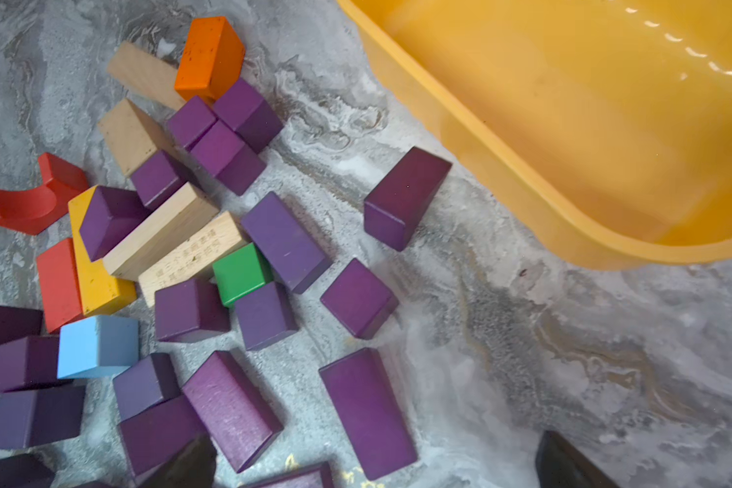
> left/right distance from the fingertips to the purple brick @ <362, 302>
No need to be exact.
left: 5 mm
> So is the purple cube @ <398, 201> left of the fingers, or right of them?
right
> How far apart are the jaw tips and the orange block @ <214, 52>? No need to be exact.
268 mm
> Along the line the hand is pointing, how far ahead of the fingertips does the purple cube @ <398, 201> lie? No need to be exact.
126 mm
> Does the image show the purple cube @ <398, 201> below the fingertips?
no
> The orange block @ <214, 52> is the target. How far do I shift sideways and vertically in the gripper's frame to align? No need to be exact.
left: 116 mm; up: 108 mm
